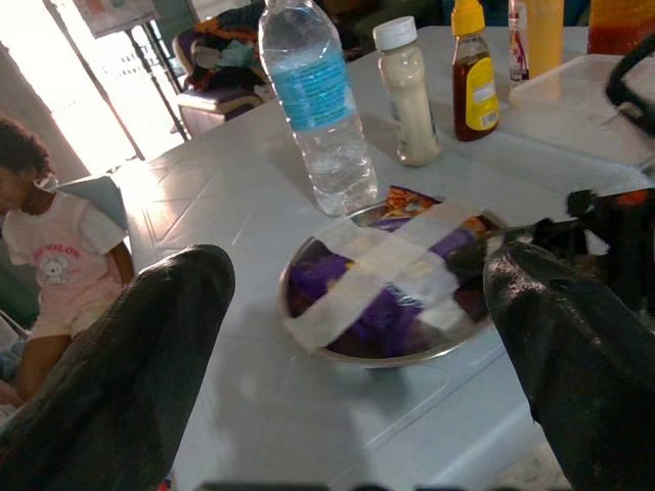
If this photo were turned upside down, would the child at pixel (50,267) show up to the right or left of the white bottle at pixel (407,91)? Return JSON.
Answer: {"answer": "right"}
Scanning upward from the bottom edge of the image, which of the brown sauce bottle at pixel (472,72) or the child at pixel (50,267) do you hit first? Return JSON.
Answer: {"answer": "the child"}
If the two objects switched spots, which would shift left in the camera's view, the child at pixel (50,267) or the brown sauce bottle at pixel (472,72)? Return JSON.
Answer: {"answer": "the brown sauce bottle"}
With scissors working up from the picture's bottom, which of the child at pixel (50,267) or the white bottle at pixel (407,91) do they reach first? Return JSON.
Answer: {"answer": "the child"}
